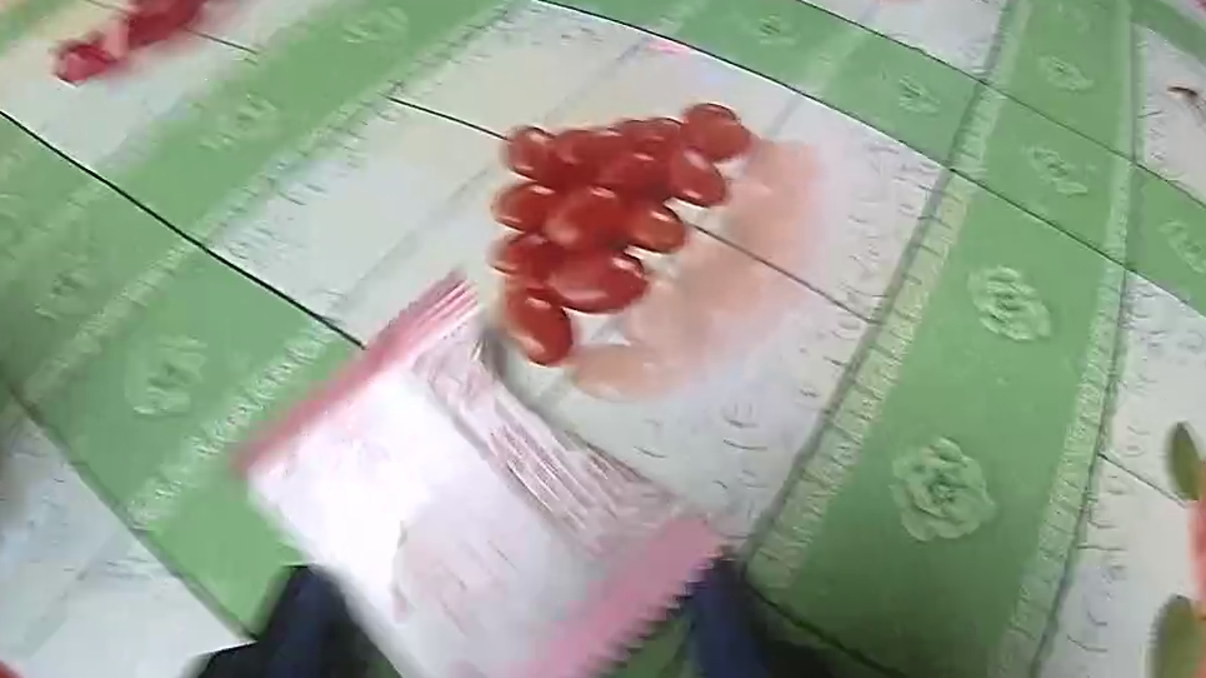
Query: How wide is the red packet located at (498, 556) where the fingers would close on it?
Result: It measures about 4.8cm.
Query: What's the depth of the red packet located at (498, 556) in this frame?
Result: Around 12.5cm.
